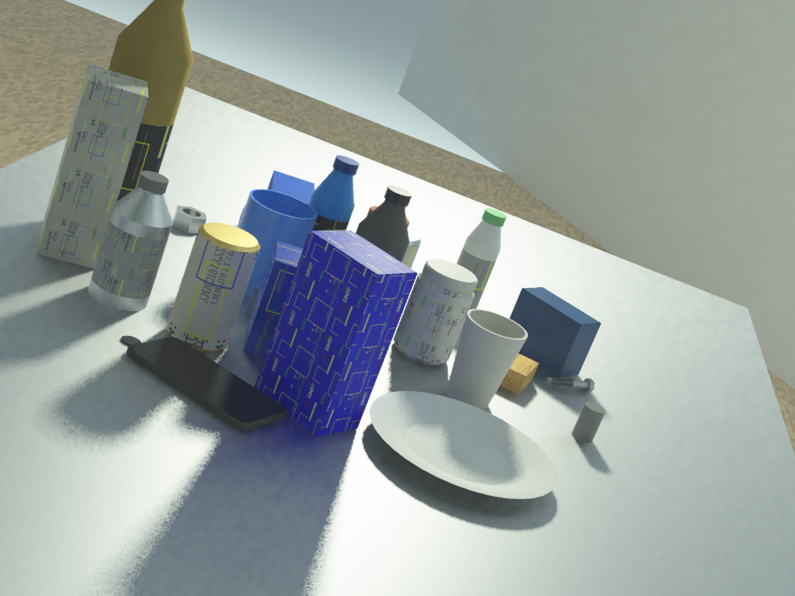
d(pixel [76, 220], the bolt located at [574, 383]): 0.63m.
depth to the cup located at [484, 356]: 1.51m.
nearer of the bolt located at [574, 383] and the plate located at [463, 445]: The plate.
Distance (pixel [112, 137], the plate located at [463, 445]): 0.50m.
